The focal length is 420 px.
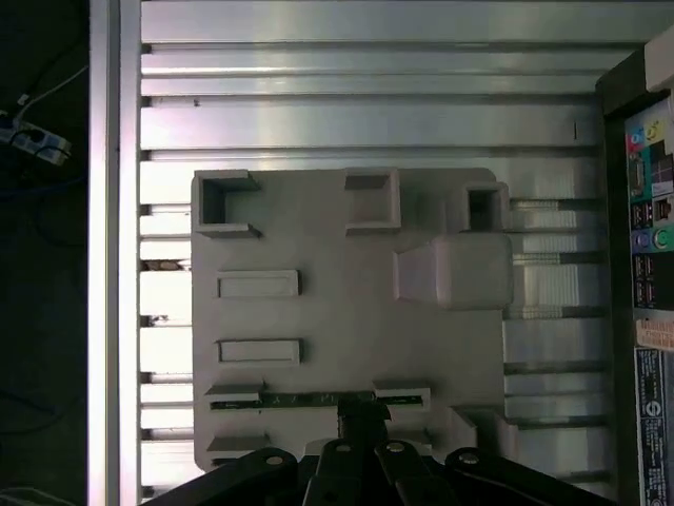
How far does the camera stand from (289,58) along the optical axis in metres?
0.305

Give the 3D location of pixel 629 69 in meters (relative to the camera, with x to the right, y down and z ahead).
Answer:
(0.190, -0.123, 0.266)

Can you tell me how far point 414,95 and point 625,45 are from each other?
16.4 cm

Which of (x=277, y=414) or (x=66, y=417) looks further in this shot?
(x=66, y=417)

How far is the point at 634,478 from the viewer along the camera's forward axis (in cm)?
28.2

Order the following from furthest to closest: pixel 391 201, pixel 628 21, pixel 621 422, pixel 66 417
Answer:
pixel 66 417 > pixel 628 21 > pixel 621 422 > pixel 391 201

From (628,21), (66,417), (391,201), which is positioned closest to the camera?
(391,201)

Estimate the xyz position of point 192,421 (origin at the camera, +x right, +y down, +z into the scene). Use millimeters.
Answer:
(-101, 114, 293)

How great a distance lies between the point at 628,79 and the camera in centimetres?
26.7

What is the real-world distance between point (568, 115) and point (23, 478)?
144.9 centimetres

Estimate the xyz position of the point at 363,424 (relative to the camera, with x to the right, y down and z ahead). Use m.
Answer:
(0.010, 0.056, 0.142)

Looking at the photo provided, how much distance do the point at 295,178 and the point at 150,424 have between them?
0.202 metres

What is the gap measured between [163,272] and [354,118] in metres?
0.176

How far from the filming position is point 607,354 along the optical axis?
29.6cm

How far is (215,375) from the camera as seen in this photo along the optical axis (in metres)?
0.286

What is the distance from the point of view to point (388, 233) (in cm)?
29.0

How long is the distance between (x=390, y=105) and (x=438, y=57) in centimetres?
5.2

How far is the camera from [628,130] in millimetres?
287

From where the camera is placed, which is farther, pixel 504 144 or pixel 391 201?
pixel 504 144

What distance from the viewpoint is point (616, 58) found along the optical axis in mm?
309

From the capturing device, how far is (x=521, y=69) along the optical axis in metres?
0.308

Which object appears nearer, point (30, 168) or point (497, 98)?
point (497, 98)

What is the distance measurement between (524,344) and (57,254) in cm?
120.4
